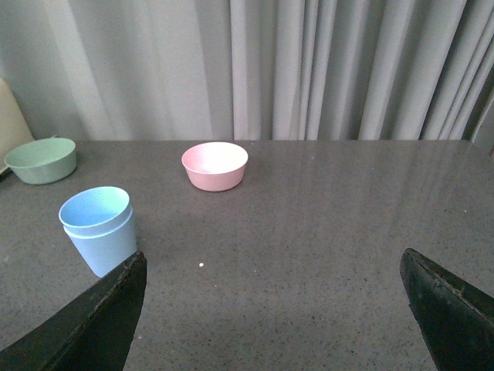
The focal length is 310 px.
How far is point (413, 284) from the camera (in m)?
0.093
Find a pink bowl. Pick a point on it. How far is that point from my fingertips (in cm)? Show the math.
Where the fingertips would meet: pixel (271, 258), depth: about 10.0 cm
Pink bowl: pixel (214, 165), depth: about 60.8 cm
Forward = object depth - fingertip depth = 60.8 - 10.0 = 50.8 cm
Right of the fingertips: about -7.1 cm
Down from the fingertips: about -6.9 cm
Distance = sqrt(forward^2 + right^2 + down^2) = sqrt(50.8^2 + (-7.1)^2 + (-6.9)^2) = 51.8 cm
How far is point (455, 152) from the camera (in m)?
0.665
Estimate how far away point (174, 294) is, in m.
0.363
